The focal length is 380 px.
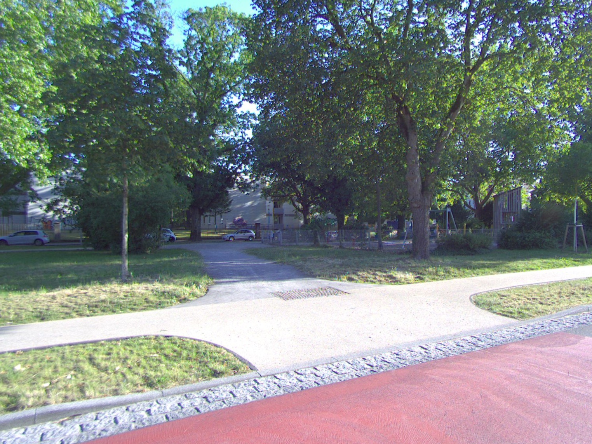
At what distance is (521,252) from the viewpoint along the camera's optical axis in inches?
624

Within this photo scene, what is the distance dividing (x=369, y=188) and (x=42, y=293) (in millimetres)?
16011

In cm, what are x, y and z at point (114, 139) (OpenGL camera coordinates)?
(-362, 158, -770)

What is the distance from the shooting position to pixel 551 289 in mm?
8932

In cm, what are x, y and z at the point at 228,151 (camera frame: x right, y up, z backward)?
(-542, 545, -3101)

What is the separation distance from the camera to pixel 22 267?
1219 cm

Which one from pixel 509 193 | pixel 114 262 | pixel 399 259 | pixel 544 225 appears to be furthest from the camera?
pixel 509 193

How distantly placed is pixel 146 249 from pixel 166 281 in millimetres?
11590

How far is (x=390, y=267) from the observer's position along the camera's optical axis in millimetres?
11277

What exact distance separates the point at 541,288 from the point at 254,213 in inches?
2331

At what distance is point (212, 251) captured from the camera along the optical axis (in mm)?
17669

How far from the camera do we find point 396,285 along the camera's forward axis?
9257 mm

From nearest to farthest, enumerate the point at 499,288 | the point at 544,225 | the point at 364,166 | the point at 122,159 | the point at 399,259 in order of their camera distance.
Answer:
the point at 122,159 < the point at 499,288 < the point at 399,259 < the point at 364,166 < the point at 544,225

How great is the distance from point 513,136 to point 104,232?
1875cm

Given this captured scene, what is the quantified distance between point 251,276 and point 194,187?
22.9m

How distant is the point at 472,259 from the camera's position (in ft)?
44.4

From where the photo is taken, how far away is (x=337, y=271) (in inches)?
431

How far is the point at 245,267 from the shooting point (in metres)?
12.0

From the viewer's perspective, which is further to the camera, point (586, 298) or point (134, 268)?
point (134, 268)

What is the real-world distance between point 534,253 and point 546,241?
178 inches

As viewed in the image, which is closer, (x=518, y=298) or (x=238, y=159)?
(x=518, y=298)

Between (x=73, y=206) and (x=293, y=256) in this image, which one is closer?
(x=293, y=256)

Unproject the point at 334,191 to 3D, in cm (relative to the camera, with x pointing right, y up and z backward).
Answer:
(353, 271, -3508)
